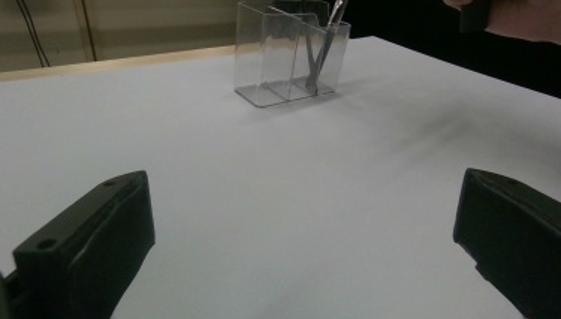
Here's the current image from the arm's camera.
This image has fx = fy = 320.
The distance between the lens and the organizer near 289,53 is 0.35m.
The distance between the lens and point 108,123 is 0.30m.
Point 474,298 lies at roughly 0.20m from the camera.
The depth of point 476,101 minus the depth of point 290,122 comes out to 0.12m.
The actual distance between the organizer near 289,53 and point 476,101 is close to 0.30m.
The camera's distance to point 344,298 comes out to 0.18m.
The camera sees point 29,234 at a depth of 0.19m.
